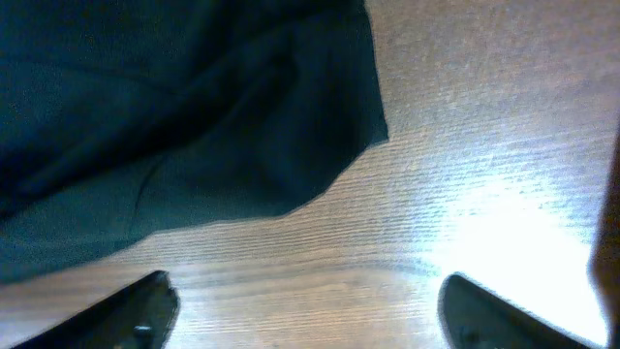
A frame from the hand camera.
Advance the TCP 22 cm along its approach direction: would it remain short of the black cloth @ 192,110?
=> no
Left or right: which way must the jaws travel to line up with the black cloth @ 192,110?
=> That's left.
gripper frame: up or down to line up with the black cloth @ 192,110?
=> The gripper should go up.
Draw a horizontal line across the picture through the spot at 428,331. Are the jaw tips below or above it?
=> The jaw tips appear above the spot at 428,331 in the picture.
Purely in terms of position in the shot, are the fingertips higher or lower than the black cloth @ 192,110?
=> The fingertips are lower in the shot.
